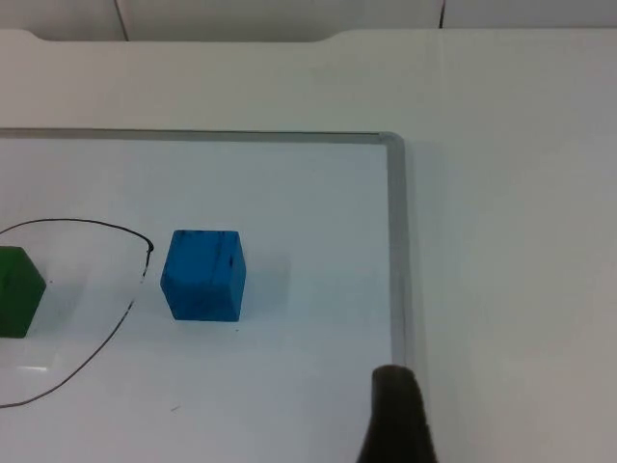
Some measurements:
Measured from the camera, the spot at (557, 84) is sixty-two centimetres away.
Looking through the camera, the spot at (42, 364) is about forty-three centimetres away.
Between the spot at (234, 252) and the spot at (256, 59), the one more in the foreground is the spot at (234, 252).
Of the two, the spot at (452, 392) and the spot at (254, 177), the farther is the spot at (254, 177).
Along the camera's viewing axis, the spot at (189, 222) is fifty-two centimetres out.
